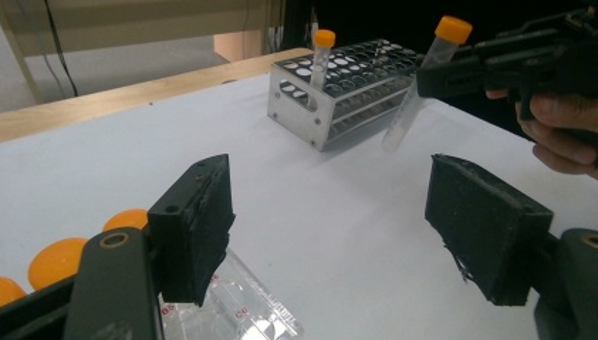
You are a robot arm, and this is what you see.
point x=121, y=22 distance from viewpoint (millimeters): 1320
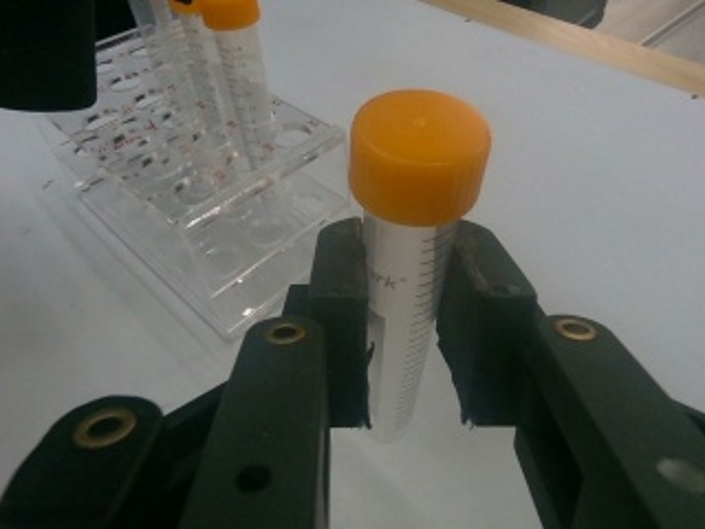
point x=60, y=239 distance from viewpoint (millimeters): 266
